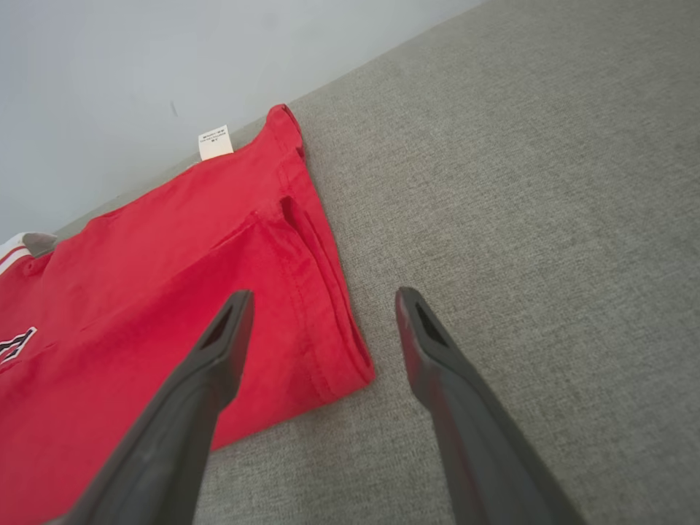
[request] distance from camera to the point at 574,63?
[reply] 7.9 in.
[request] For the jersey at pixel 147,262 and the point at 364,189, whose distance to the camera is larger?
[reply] The jersey at pixel 147,262.
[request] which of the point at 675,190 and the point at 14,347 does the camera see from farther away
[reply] The point at 14,347.
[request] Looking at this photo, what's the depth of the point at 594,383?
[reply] 4.3 in.
